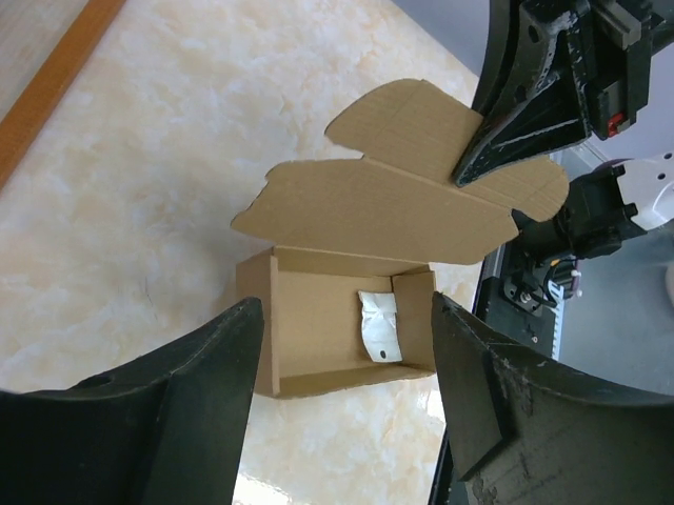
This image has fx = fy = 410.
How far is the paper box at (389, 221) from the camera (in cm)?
24.9
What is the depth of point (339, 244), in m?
0.270
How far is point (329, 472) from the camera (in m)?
0.346
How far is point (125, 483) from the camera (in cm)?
6.4
